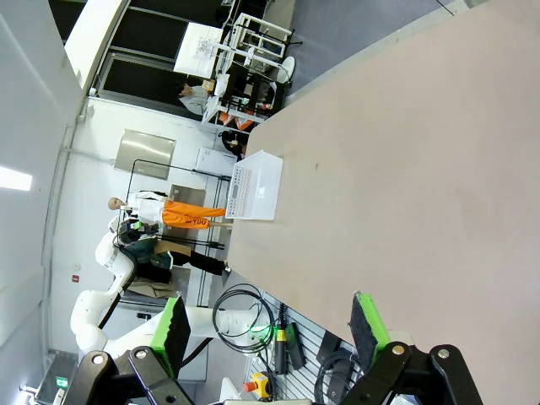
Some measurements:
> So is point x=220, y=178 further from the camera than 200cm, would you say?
Yes
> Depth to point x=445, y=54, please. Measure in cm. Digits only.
41.4
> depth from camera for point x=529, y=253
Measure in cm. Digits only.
26.6
